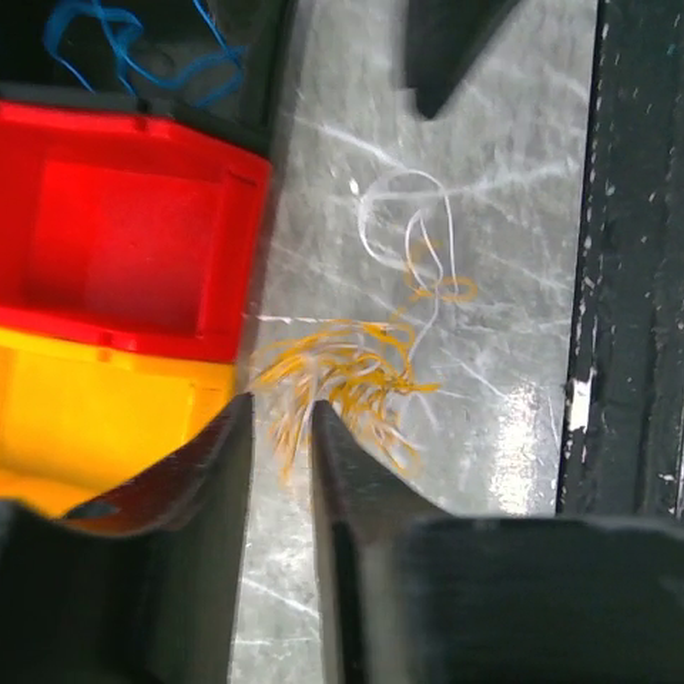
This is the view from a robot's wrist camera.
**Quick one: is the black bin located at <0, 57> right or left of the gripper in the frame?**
left

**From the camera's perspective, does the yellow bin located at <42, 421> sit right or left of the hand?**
left

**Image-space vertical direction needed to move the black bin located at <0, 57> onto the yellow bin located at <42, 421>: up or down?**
down

